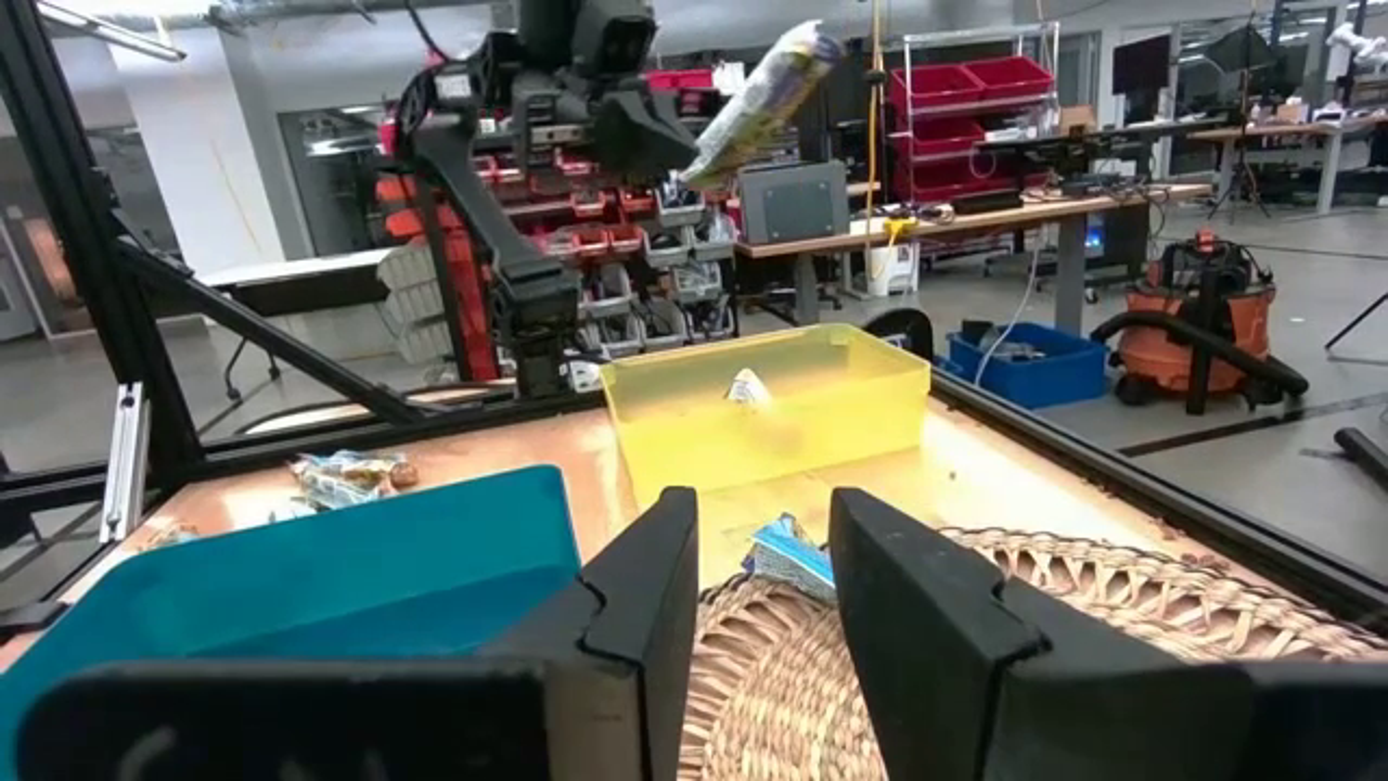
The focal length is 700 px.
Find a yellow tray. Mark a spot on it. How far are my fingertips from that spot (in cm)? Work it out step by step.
Where the fingertips would meet: pixel (766, 516), depth ≈ 10.9 cm
Yellow tray: pixel (836, 413), depth ≈ 53.8 cm
Ahead = object depth - fingertip depth = 53.8 - 10.9 = 42.9 cm
Right of the fingertips ≈ 9.5 cm
Down from the fingertips ≈ -0.6 cm
Total distance = √(ahead² + right² + down²) = √(42.9² + 9.5² + (-0.6)²) = 43.9 cm
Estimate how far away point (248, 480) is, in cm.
67.6
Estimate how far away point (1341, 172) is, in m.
4.622
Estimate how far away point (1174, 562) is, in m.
0.375
